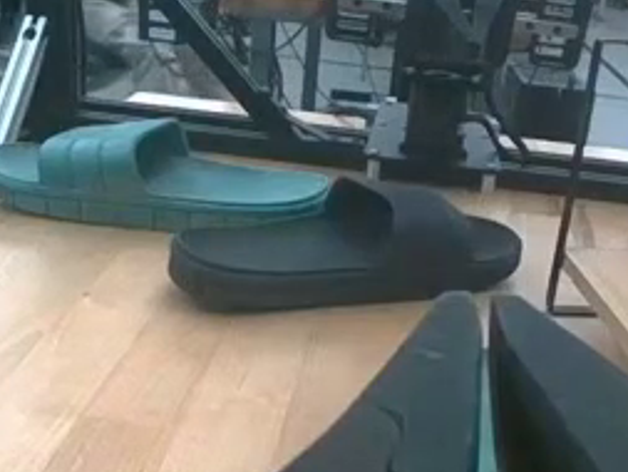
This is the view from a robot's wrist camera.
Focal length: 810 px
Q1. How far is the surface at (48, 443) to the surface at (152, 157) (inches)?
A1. roughly 11.4 inches

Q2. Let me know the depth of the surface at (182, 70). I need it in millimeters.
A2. About 879 millimeters from the camera.

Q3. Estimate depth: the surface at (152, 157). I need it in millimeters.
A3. The camera is 628 millimeters from the surface at (152, 157).

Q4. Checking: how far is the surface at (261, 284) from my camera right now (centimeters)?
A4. Its depth is about 49.1 centimeters.

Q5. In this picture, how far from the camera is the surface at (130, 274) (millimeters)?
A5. About 538 millimeters from the camera.

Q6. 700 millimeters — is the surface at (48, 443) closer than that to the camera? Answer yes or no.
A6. Yes

